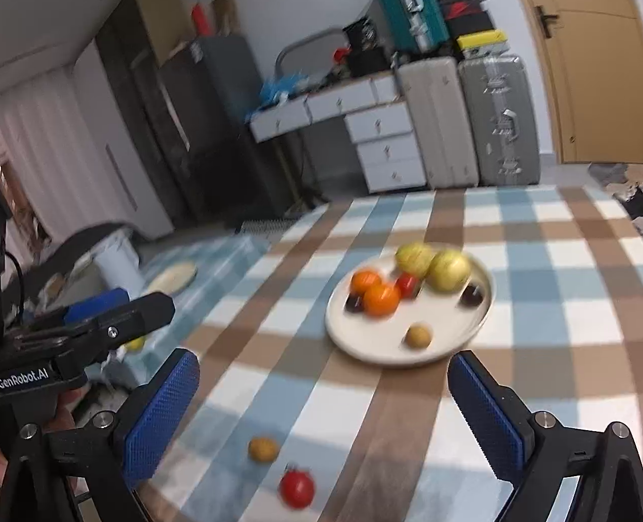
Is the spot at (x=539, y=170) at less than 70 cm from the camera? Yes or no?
no
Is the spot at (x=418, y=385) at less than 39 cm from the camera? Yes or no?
yes
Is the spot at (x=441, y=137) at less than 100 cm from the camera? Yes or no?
no
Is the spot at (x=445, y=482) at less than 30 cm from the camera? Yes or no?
yes
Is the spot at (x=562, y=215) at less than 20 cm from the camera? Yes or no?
no
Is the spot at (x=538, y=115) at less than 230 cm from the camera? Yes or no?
yes
